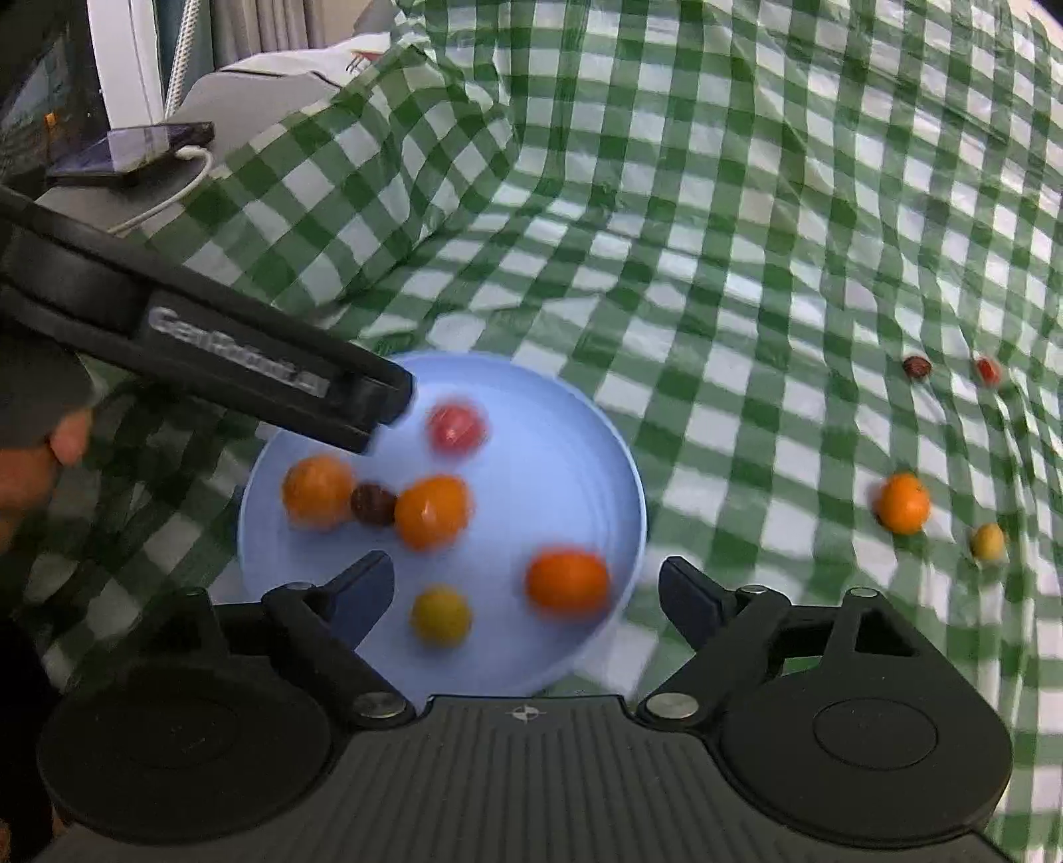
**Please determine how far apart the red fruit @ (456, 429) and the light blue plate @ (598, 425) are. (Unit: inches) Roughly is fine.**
3 inches

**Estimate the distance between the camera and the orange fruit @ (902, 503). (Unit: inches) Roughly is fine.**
10 inches

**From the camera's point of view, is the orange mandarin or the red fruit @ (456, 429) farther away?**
The red fruit

